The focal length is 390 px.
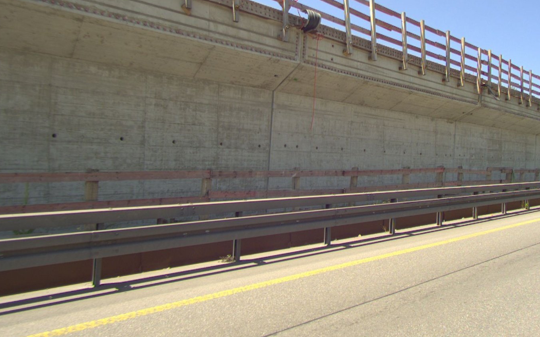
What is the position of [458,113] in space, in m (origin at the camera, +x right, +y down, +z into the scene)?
(7.94, -2.24, 16.06)

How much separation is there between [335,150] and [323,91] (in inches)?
72.3

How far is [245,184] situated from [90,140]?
3.76 metres

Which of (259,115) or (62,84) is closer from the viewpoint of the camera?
(62,84)

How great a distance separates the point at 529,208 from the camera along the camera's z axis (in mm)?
13043

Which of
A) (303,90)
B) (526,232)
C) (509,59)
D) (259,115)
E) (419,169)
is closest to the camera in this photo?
(526,232)

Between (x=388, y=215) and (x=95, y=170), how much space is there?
551 cm

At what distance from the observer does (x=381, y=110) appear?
13.5 m

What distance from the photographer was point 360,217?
7389 mm

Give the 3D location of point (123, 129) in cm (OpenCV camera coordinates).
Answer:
(-302, -78, 841)

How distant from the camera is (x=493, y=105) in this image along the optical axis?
16600 mm

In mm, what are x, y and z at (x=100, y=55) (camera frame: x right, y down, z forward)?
(-3319, -2136, 7947)

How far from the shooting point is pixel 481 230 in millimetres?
8605

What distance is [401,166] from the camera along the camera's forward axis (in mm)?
14260

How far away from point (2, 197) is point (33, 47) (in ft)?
8.62

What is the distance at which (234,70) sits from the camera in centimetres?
946

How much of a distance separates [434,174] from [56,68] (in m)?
13.5

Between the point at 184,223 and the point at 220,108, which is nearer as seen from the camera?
the point at 184,223

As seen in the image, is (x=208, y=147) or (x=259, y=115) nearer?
(x=208, y=147)

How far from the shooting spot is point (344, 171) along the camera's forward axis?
1027 centimetres

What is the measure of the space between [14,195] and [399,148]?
11.6 meters

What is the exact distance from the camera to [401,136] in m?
14.3

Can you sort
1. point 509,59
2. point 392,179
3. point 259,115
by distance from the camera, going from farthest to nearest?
point 509,59 → point 392,179 → point 259,115
